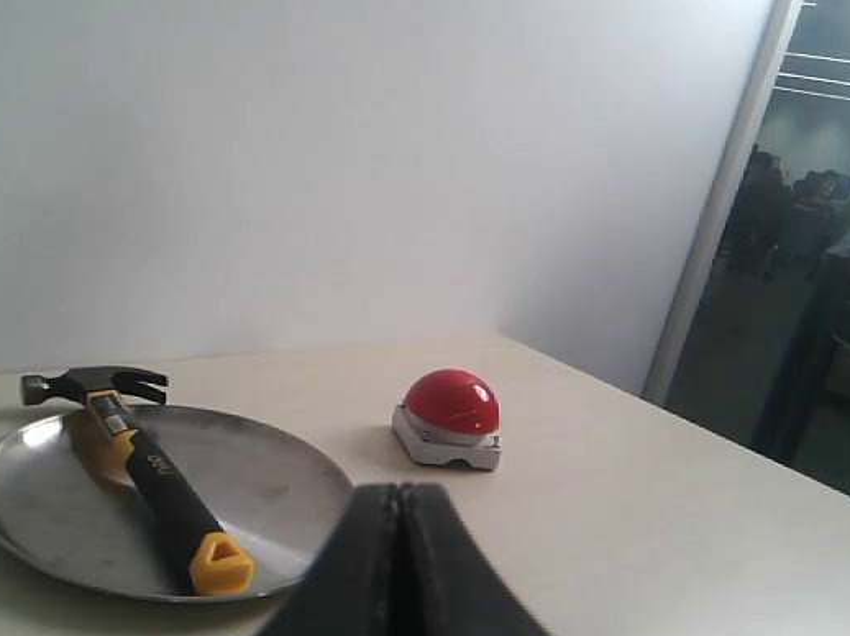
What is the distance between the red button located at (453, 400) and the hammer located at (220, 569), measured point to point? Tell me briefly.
Looks like 0.296 m.
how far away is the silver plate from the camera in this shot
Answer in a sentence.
The depth is 0.530 m.
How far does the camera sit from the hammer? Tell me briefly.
Around 0.463 m.
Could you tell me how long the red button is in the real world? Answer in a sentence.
It measures roughly 0.082 m.
